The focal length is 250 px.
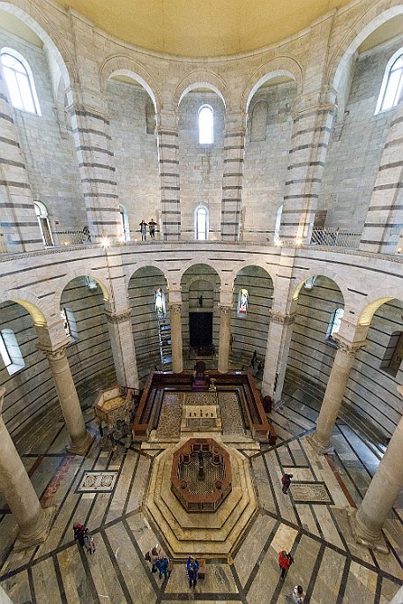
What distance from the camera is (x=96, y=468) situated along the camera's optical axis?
9.98 m

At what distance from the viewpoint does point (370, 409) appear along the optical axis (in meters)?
11.9

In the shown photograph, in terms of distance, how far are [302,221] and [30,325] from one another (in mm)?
13375

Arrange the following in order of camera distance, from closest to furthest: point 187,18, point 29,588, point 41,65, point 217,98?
point 29,588 → point 187,18 → point 41,65 → point 217,98

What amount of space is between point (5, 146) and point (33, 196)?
5.64 m

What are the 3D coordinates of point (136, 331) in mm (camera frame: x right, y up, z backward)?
(-4409, -2026, -16812)

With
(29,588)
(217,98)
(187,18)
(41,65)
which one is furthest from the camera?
(217,98)

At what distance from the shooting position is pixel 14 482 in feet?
23.4

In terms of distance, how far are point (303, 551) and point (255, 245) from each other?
11440 millimetres

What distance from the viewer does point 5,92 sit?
747cm

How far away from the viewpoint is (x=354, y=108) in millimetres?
12438

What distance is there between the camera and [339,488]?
930 centimetres

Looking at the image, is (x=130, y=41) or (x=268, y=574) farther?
(x=130, y=41)

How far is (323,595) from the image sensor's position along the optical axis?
6695 mm

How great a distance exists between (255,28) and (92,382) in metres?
18.7

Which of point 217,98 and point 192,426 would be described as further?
point 217,98

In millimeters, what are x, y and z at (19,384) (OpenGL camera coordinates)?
(-8367, -3777, -11461)

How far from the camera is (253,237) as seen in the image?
1695cm

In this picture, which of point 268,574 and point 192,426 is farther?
point 192,426

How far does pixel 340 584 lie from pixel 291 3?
62.1 feet

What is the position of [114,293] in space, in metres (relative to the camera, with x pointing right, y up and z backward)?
(-4.10, 0.41, -11.69)

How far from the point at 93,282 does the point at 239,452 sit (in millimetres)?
11383

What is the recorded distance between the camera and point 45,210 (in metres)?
13.1
